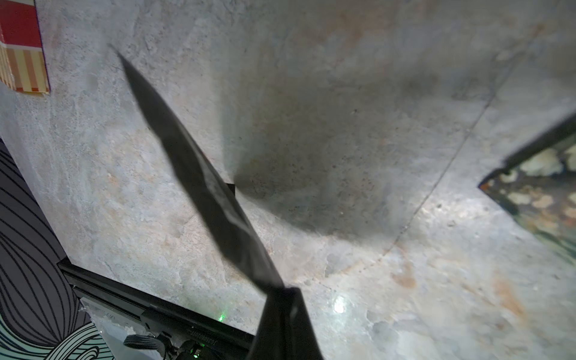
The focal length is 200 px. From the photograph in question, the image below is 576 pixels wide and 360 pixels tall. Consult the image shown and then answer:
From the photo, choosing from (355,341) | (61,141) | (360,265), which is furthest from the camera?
(61,141)

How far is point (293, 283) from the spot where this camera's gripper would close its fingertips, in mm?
53

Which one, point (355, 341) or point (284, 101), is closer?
point (284, 101)

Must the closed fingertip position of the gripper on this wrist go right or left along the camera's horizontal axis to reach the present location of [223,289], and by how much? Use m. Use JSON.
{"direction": "left", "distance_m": 0.056}

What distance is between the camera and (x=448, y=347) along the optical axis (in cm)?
11.5

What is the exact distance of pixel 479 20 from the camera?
6.7 cm

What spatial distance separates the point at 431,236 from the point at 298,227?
6.8cm

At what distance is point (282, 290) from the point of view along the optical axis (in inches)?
3.56

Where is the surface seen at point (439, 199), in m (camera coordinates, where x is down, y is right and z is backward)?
(0.007, 0.069, -0.090)

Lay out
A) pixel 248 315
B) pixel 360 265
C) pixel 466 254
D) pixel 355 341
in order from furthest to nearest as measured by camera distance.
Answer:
pixel 248 315 > pixel 355 341 > pixel 360 265 > pixel 466 254

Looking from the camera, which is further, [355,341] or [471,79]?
[355,341]

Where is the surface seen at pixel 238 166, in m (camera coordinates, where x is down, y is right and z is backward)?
(-0.010, -0.029, -0.128)

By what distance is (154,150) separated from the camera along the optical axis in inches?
6.16

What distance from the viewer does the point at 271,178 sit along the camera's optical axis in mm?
121

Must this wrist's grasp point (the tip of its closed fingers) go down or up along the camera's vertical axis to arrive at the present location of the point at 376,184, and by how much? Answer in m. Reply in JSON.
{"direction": "up", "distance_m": 0.050}

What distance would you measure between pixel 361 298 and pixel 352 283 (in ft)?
0.04

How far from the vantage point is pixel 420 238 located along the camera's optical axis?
9.9 cm

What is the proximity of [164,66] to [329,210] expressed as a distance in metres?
0.13

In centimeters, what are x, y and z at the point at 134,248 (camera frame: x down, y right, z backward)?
(6.9, -17.0, -22.8)

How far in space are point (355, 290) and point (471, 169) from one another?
0.09 m

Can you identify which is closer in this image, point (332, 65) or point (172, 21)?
point (332, 65)

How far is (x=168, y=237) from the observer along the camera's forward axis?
0.631ft

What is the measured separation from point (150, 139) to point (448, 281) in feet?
0.68

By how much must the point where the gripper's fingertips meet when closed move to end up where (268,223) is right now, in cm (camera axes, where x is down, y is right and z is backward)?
(-2.6, -1.0, -3.9)

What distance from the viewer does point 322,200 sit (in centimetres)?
11.3

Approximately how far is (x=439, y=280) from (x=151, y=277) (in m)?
0.28

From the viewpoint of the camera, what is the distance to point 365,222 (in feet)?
0.35
